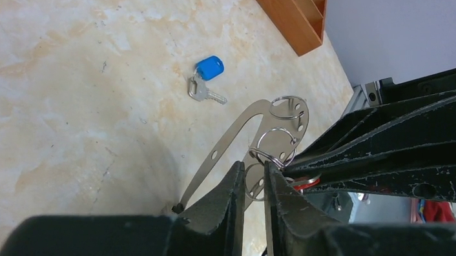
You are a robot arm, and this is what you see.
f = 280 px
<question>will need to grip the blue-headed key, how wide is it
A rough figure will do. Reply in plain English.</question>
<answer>Edge to edge, the blue-headed key spans 23 millimeters.</answer>
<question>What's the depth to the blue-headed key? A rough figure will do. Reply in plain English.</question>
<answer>The depth of the blue-headed key is 298 millimeters.</answer>
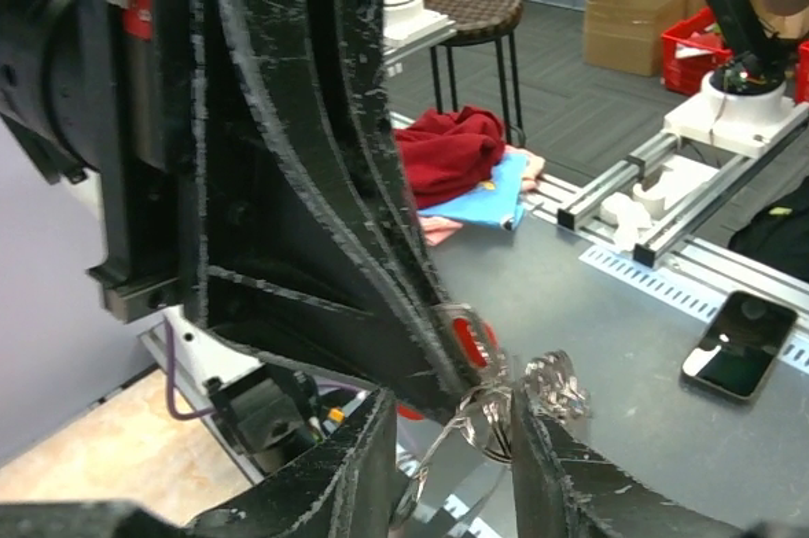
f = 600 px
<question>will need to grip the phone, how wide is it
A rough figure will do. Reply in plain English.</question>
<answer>Edge to edge, the phone spans 70 millimeters.</answer>
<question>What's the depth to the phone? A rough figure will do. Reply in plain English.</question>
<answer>The depth of the phone is 623 millimeters.</answer>
